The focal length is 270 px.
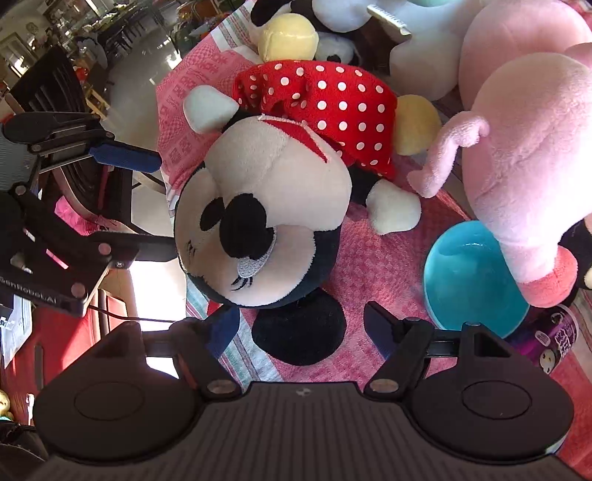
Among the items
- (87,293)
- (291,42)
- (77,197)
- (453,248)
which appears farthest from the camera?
(77,197)

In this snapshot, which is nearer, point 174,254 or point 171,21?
point 174,254

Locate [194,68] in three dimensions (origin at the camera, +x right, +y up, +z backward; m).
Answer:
(-0.154, 0.239, -0.314)

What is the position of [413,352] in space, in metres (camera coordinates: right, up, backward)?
(0.032, -0.034, -0.071)

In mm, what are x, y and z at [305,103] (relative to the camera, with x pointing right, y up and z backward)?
(1, 74, -141)

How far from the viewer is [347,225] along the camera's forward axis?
0.198 meters

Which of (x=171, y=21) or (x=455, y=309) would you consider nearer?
(x=455, y=309)

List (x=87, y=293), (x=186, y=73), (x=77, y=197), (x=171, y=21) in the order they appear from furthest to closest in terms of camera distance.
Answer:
(x=171, y=21) → (x=77, y=197) → (x=186, y=73) → (x=87, y=293)

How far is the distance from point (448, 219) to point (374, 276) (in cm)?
6.7

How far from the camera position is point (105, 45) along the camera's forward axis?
2.798 meters

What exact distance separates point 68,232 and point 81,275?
2.1 cm

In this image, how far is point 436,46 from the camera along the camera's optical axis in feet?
0.482

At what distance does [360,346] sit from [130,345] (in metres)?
0.139

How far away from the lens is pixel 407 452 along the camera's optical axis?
34mm

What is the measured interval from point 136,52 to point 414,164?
4.741 meters

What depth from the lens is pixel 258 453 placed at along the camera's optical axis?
0.035 meters

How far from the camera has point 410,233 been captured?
0.180 metres

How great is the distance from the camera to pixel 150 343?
0.235 feet

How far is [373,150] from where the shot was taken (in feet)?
0.508

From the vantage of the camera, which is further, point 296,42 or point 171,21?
point 171,21

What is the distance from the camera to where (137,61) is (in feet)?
9.079

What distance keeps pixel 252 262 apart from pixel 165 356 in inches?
1.96

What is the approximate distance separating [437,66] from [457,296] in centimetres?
16.1
